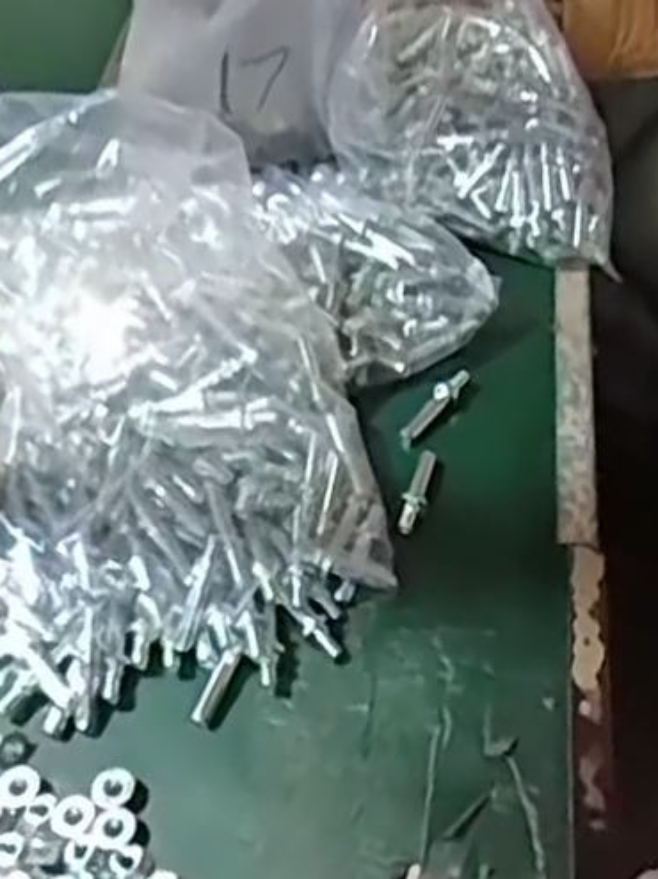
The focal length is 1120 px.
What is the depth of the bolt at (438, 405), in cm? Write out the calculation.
Endpoints: (468, 371), (400, 443)
Physical size ≈ 5.1 cm
Size in pixels = sqrt((468 - 400)^2 + (443 - 371)^2) = 99 px
Distance from the camera = focal length * physical size / size in pixels = 1120 * 5.1 / 99 = 57.7 cm
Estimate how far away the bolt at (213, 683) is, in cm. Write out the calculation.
Endpoints: (235, 650), (198, 725)
Physical size ≈ 3.5 cm
Size in pixels = sqrt((235 - 198)^2 + (725 - 650)^2) = 84 px
Distance from the camera = focal length * physical size / size in pixels = 1120 * 3.5 / 84 = 46.7 cm
